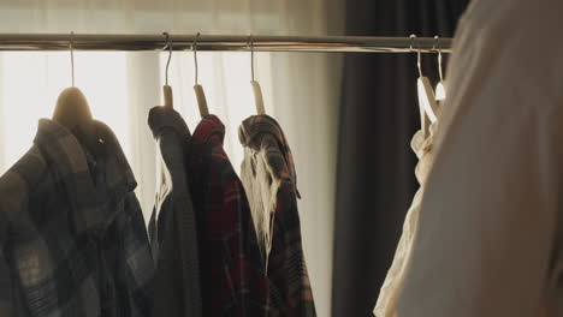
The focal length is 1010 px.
Question: Compare the hanger hook at (72, 55) with point (474, 65): which one is closer to the camera? Format: JSON
Answer: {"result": "point (474, 65)"}

Question: Compute the depth of the wooden hanger at (76, 111) in camera coordinates. Use metres. Format: JSON
Answer: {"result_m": 1.43}

Question: distance camera point (521, 269)
Use metres. Format: JSON
Answer: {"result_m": 0.97}

Question: How far is point (277, 43) from where the picture was taken (metres)? Format: JSON
Answer: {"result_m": 1.56}

Question: What's the camera's distance to point (243, 223) (metres)? Format: JSON
Answer: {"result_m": 1.30}

Question: Please estimate how far the hanger hook at (72, 55) lies from the wooden hanger at (76, 111). Use metres. Format: JSON
Answer: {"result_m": 0.09}

